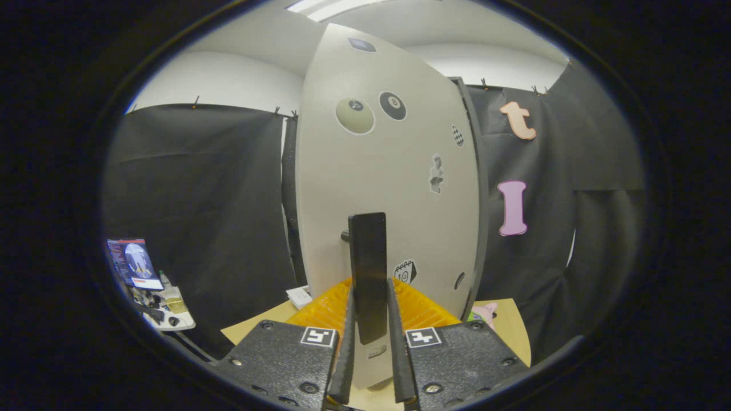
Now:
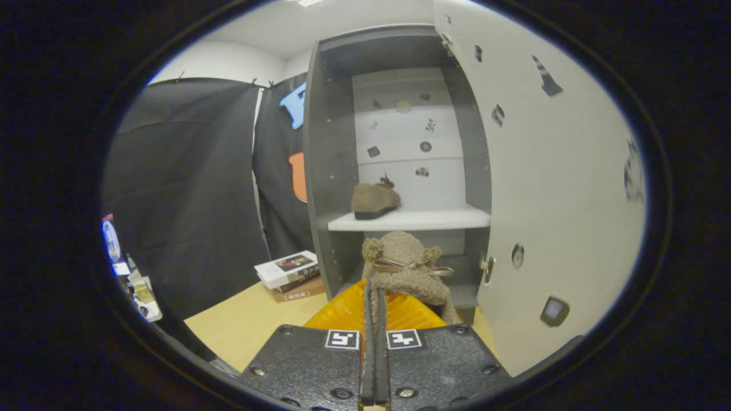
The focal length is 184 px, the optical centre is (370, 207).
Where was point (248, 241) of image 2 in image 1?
[276, 264]
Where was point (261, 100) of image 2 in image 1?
[286, 131]
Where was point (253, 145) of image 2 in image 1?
[281, 177]
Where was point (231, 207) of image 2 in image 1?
[263, 234]
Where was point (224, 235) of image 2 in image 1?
[257, 256]
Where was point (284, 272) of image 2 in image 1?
[309, 293]
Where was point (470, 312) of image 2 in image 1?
hidden
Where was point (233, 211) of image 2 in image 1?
[264, 237]
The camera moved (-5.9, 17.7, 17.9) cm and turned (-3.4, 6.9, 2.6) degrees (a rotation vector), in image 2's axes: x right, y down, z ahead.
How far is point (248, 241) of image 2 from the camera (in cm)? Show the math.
Same point in image 1: (276, 264)
Lens distortion: too large to triangulate
Depth by eye ≈ 88.2 cm
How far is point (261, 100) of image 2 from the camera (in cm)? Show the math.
Same point in image 1: (286, 131)
Lens distortion: too large to triangulate
Depth by eye ≈ 88.5 cm
